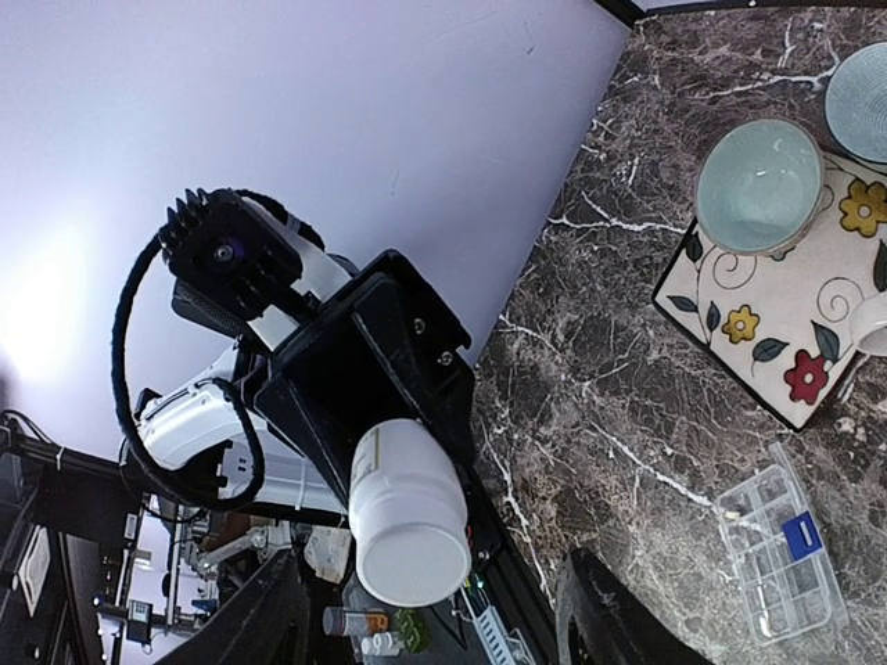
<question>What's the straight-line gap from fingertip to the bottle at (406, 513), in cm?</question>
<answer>1.8</answer>
